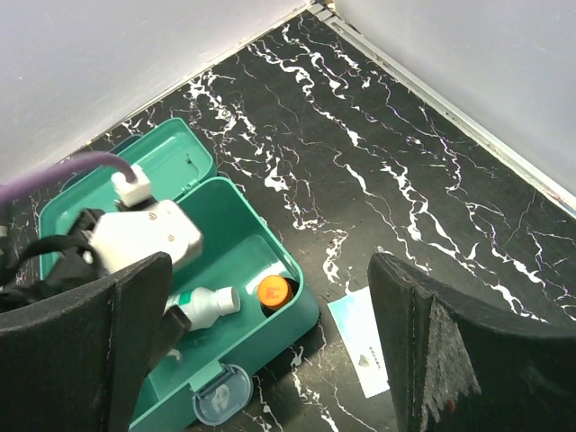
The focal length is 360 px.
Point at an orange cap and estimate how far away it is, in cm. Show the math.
Location: (274, 292)
Endpoints: (262, 304), (285, 281)
Size in the image = √((285 − 262)² + (304 − 281)²) = 33 px
Real size ≈ 2.8 cm
Depth = focal length × real size / size in the image = 360 × 2.8 / 33 = 30.5 cm
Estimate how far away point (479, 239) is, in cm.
39.0
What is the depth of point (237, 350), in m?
0.28
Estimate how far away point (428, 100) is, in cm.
49.4
